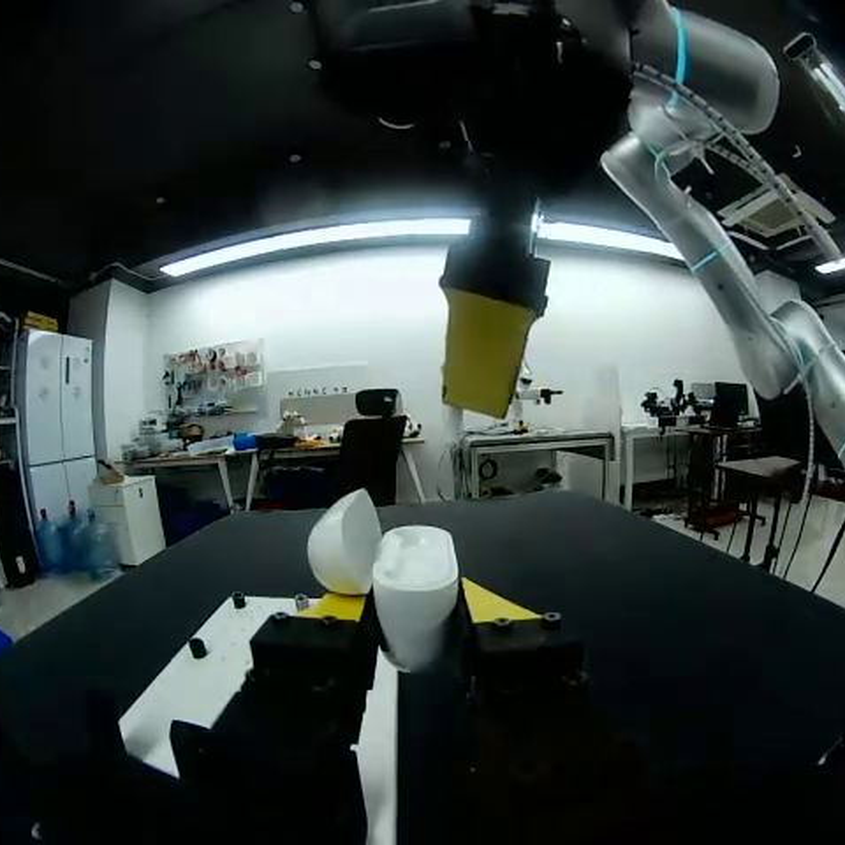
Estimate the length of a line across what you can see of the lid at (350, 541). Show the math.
True span ≈ 2.3 cm
Endpoints: (310, 533), (378, 547)
Span in pixels = √((378 - 310)² + (547 - 533)²) = 69 px
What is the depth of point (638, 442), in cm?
304.7
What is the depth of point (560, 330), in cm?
304.4
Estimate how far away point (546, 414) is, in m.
3.033
